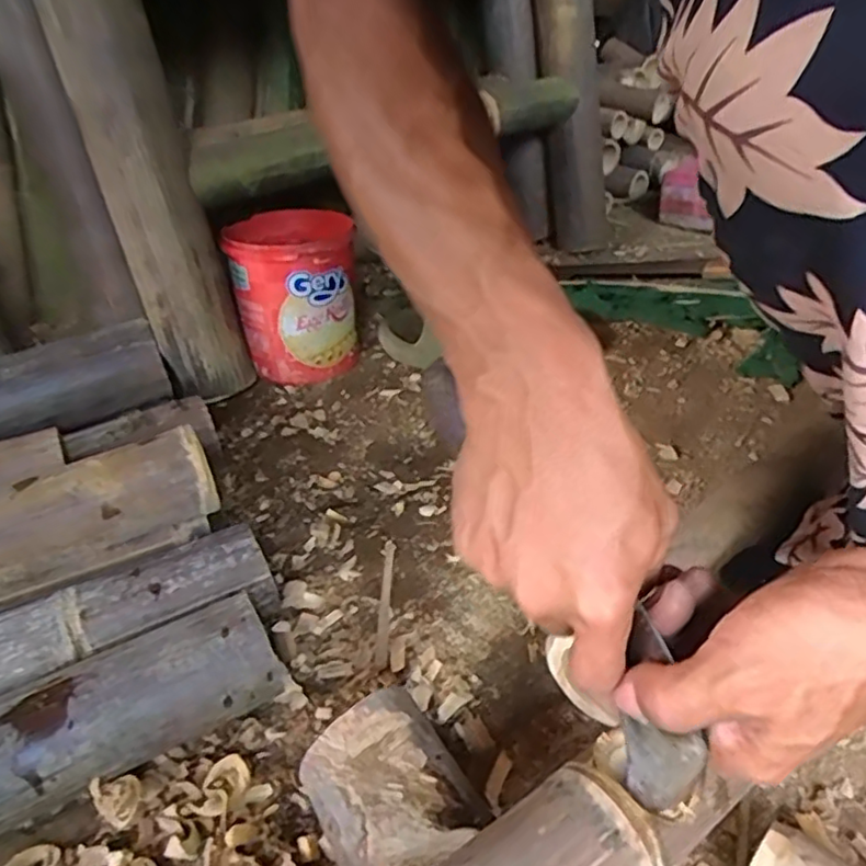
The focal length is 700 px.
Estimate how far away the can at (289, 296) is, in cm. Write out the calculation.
Edge pixels: (289, 209), (289, 385)
Real size ≈ 20.2 cm
Apparent size = 385 − 209 = 176 px
Depth = focal length × real size / apparent size = 700 × 20.2 / 176 = 80.3 cm
